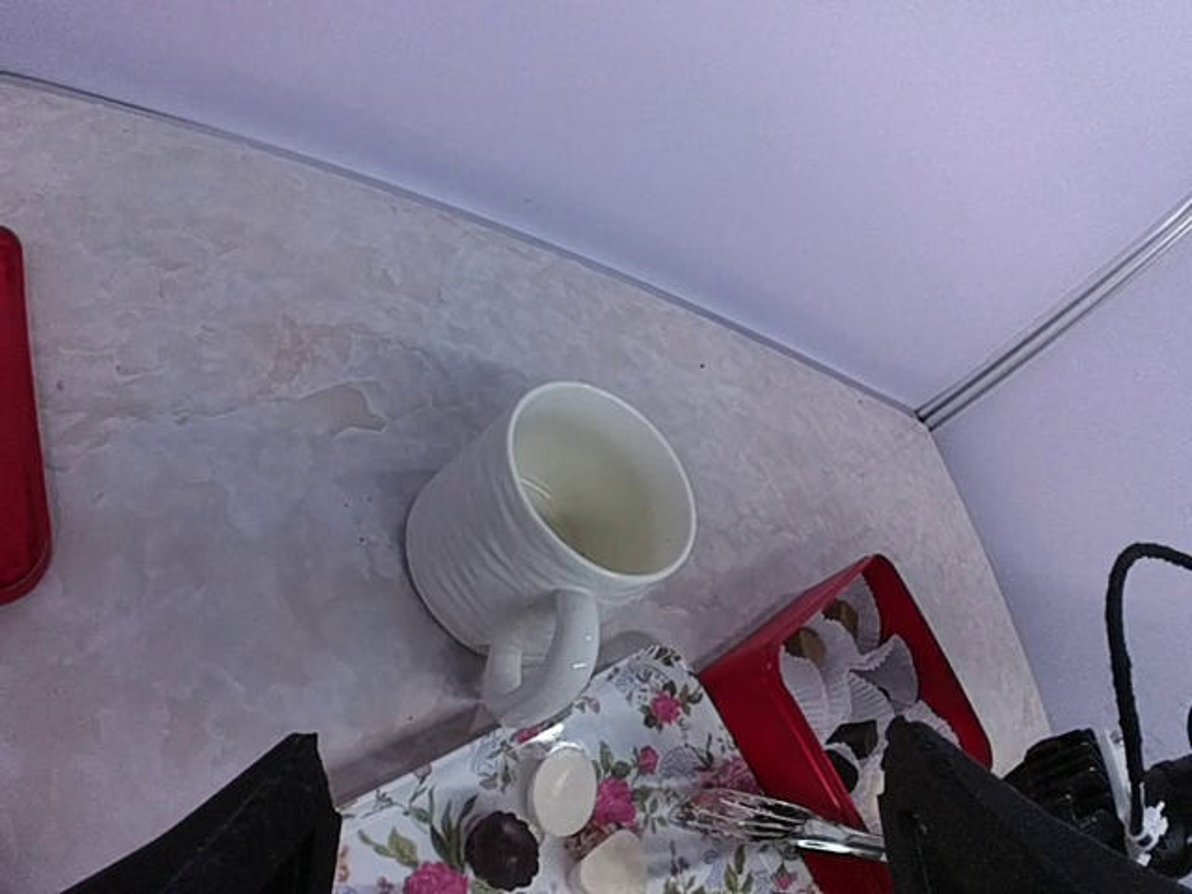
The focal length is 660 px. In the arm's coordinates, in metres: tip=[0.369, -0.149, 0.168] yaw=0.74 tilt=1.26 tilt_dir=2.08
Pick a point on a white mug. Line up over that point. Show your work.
White mug: pixel (565, 559)
Where the gripper would land: (345, 842)
Offset right in the image: about 0.040 m
Offset up in the image: about 0.094 m
Image right, in the arm's axes = (cos(yaw), sin(yaw)) = (cos(0.74), sin(0.74)) = (0.738, 0.674)
Image up, in the arm's axes = (-sin(yaw), cos(yaw)) = (-0.674, 0.738)
Move = offset right * image right + offset up * image up = 0.040 * (0.738, 0.674) + 0.094 * (-0.674, 0.738) = (-0.034, 0.096) m
New position = tip + move = (0.369, -0.149) + (-0.034, 0.096) = (0.335, -0.053) m
Length of the move = sqrt((-0.034)^2 + 0.096^2) = 0.102 m
Lined up already (within 0.02 m)? 0.102 >= 0.02, so no
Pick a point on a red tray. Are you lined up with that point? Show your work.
Red tray: pixel (27, 447)
Where the gripper would land: (345, 842)
Offset right in the image: about -0.159 m
Offset up in the image: about 0.099 m
Image right, in the arm's axes = (cos(yaw), sin(yaw)) = (cos(0.74), sin(0.74)) = (0.738, 0.674)
Image up, in the arm's axes = (-sin(yaw), cos(yaw)) = (-0.674, 0.738)
Move = offset right * image right + offset up * image up = -0.159 * (0.738, 0.674) + 0.099 * (-0.674, 0.738) = (-0.184, -0.034) m
New position = tip + move = (0.369, -0.149) + (-0.184, -0.034) = (0.185, -0.183) m
Length of the move = sqrt((-0.184)^2 + (-0.034)^2) = 0.187 m
Lined up (within 0.02 m)? 0.187 >= 0.02, so no
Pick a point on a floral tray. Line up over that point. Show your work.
Floral tray: pixel (647, 725)
Where the gripper would land: (345, 842)
Offset right in the image: about 0.135 m
Offset up in the image: about 0.073 m
Image right, in the arm's axes = (cos(yaw), sin(yaw)) = (cos(0.74), sin(0.74)) = (0.738, 0.674)
Image up, in the arm's axes = (-sin(yaw), cos(yaw)) = (-0.674, 0.738)
Move = offset right * image right + offset up * image up = 0.135 * (0.738, 0.674) + 0.073 * (-0.674, 0.738) = (0.050, 0.145) m
New position = tip + move = (0.369, -0.149) + (0.050, 0.145) = (0.419, -0.004) m
Length of the move = sqrt(0.050^2 + 0.145^2) = 0.153 m
Lined up already (within 0.02 m)? 0.153 >= 0.02, so no
